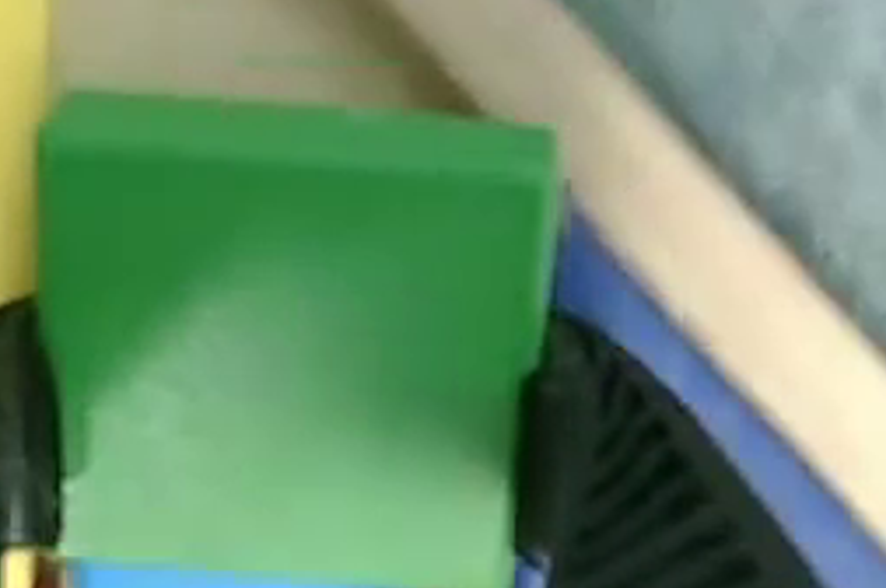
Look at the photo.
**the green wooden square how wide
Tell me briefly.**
The green wooden square measures 36 mm across.

